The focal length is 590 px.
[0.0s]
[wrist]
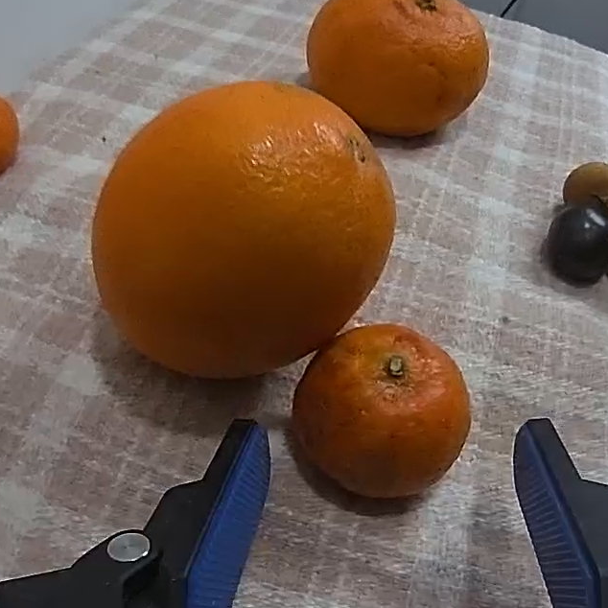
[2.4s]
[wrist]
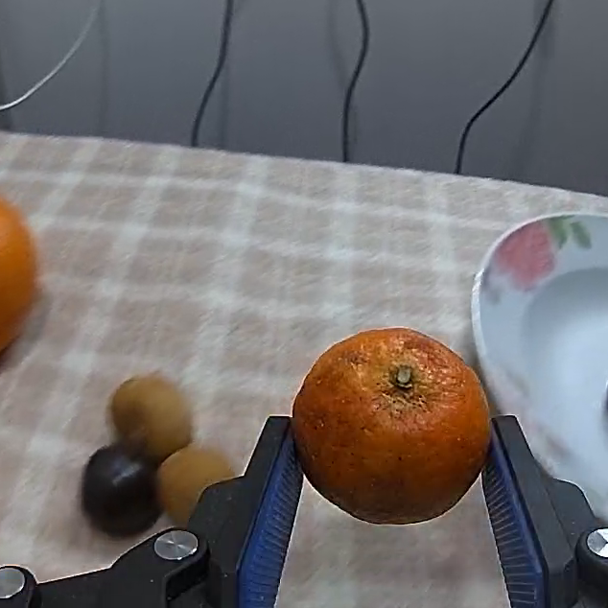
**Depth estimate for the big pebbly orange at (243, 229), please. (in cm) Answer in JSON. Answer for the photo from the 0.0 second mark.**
{"value_cm": 10.1}

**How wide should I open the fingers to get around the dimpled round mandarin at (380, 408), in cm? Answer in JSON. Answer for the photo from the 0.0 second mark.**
{"value_cm": 3.8}

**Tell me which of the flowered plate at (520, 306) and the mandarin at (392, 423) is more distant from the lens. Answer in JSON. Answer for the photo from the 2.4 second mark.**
{"value": "flowered plate"}

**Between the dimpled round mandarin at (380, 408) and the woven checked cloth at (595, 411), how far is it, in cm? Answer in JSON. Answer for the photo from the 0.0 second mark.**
{"value_cm": 7.4}

